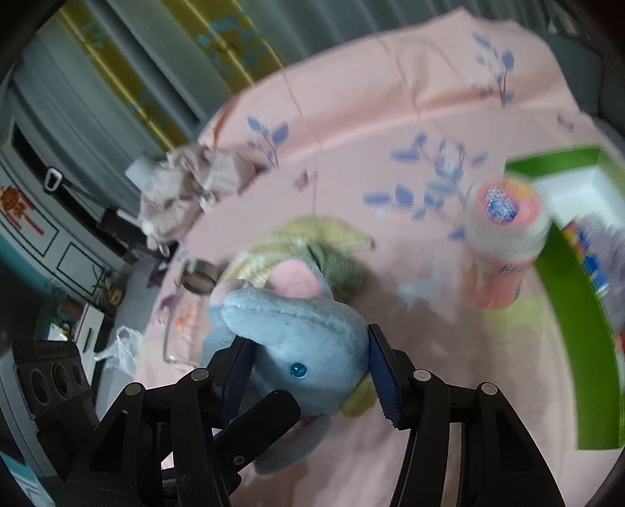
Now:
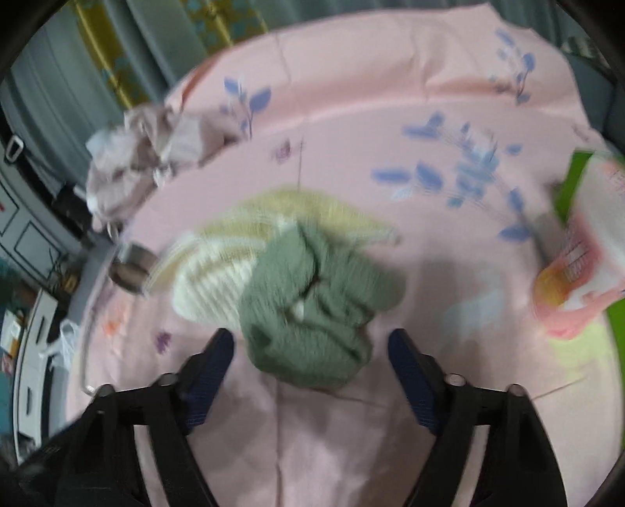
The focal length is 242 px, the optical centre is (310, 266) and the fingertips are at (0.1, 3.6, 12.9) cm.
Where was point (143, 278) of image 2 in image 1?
[208, 283]
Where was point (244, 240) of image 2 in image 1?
[278, 255]
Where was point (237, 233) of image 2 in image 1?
[273, 250]
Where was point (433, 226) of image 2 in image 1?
[401, 234]
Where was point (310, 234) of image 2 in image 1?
[314, 249]
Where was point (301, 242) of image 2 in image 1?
[309, 254]
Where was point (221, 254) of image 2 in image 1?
[265, 264]
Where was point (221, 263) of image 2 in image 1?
[265, 269]
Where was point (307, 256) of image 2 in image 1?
[312, 261]
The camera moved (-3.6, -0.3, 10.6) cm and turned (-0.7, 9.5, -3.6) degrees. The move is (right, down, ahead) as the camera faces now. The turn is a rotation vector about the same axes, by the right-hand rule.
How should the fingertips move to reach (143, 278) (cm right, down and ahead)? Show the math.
Match in image 1: (208, 283)
Lens distortion: too large to triangulate
Depth: about 22.0 cm
Right of the camera: about -18.4 cm
Down from the camera: about 1.2 cm
From the fingertips = (right, down, depth) - fingertips = (-18.4, 1.2, 22.0) - (0.1, 3.6, 12.9) = (-18.5, -2.4, 9.1) cm
Between the fingers? no
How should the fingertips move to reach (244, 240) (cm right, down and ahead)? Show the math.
Match in image 1: (278, 255)
Lens distortion: small
Without the rotation = (278, 255) rotated by (0.7, -9.5, 3.6) degrees = (237, 248)
Shift in y = 248 - 240 = 8 px, too small to triangulate
Depth: about 15.1 cm
Right of the camera = (x - centre x) * depth / focal length = (244 - 310) * 15.1 / 242 = -4.1 cm
Down from the camera = (y - centre y) * depth / focal length = (240 - 266) * 15.1 / 242 = -1.6 cm
From the fingertips = (right, down, depth) - fingertips = (-4.1, -1.6, 15.1) - (0.1, 3.6, 12.9) = (-4.2, -5.2, 2.2) cm
Between the fingers? no
